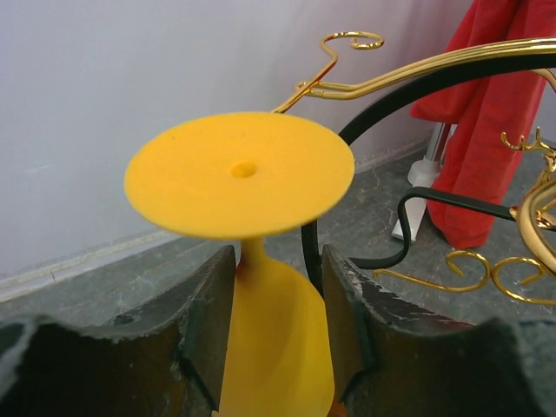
Input: Work out how far left or right the red cloth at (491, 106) is from the claw. A rough figure will do.
Output: right: 9 inches
Input: Along the approach direction, how far must the gripper still advance to reach the red cloth? A rough figure will do.
Output: ~9 inches
